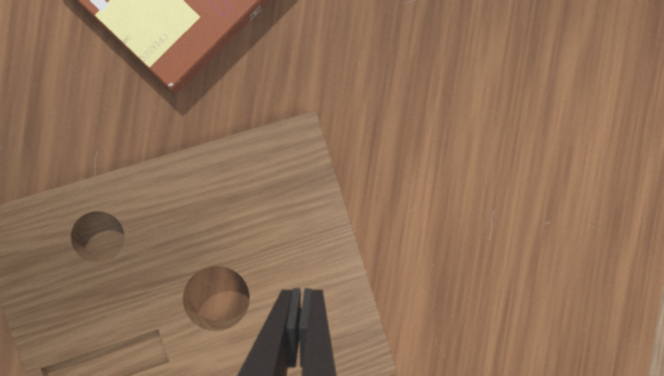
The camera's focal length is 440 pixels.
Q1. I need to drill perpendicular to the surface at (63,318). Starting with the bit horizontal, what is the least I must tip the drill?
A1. Approx. 90 deg

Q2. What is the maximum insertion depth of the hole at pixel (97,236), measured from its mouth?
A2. Approx. 0.009 meters

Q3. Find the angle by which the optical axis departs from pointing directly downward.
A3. Approx. 6 deg

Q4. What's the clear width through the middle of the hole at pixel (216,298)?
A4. Approx. 0.031 meters

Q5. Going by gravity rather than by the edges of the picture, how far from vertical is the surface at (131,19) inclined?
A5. Approx. 90 deg

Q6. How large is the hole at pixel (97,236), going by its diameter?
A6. Approx. 0.023 meters

